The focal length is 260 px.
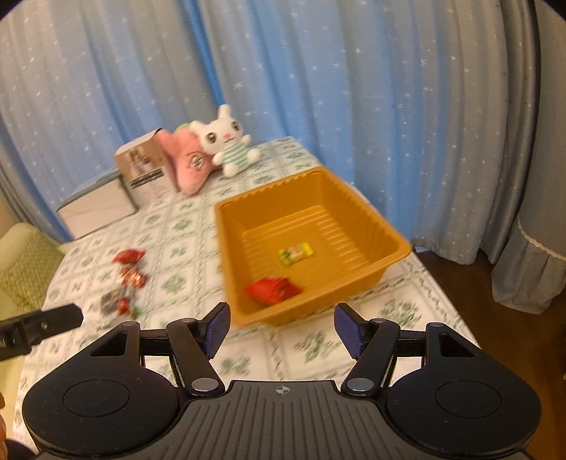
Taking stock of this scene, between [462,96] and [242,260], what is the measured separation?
0.996 metres

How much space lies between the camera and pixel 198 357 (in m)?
0.069

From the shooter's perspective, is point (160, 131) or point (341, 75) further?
point (341, 75)

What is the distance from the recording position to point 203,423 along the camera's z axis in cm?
4.3

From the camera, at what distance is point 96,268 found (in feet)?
1.743

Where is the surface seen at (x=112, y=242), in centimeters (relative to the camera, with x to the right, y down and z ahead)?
(-45.2, -0.8, 60.6)

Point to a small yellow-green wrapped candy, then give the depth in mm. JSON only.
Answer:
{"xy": [296, 253], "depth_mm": 399}

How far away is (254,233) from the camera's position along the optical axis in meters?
0.481

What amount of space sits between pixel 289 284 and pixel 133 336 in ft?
0.920

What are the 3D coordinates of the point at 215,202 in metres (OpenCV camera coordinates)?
(-0.156, -0.101, 0.605)

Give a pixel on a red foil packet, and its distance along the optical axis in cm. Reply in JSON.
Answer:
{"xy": [272, 289], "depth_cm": 32.4}

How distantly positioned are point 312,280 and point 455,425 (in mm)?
332

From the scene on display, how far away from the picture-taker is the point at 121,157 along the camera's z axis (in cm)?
61.4

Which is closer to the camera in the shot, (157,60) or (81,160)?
(157,60)

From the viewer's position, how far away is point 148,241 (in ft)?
1.822

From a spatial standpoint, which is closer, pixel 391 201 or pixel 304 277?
pixel 304 277

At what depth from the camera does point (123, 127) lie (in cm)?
88.3

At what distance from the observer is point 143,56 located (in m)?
0.679

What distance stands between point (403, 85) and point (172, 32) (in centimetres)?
78.9
